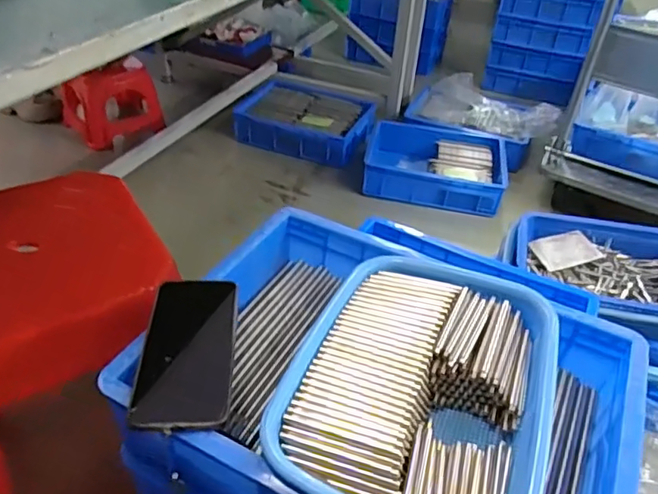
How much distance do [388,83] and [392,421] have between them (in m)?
1.540

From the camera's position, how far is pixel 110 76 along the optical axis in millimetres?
1740

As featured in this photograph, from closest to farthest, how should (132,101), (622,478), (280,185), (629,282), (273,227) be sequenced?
(622,478) < (273,227) < (629,282) < (280,185) < (132,101)

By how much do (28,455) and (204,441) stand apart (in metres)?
0.546

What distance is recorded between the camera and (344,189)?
1682 mm

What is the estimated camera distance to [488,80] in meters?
2.251

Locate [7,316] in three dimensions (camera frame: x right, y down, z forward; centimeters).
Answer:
(-35.4, 7.6, 61.5)

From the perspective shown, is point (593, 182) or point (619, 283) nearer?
point (619, 283)

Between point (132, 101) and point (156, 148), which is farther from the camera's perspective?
point (132, 101)

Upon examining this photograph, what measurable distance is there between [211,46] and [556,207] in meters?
1.350

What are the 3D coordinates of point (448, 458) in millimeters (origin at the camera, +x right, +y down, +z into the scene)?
(98, 173, 456)

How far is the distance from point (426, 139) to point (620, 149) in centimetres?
54.8

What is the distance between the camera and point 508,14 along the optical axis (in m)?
2.093

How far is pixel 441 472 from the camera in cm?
44.5

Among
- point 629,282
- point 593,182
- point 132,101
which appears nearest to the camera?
point 629,282

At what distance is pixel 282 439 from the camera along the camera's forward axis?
1.413ft

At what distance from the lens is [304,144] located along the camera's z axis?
176.8cm

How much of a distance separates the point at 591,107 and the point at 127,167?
127.7 cm

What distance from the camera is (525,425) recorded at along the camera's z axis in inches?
18.90

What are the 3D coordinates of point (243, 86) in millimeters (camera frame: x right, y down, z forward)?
(-305, -571, 1990)

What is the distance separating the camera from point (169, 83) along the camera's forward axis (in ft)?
7.148

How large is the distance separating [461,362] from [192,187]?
3.966ft

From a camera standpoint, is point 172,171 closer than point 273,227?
No
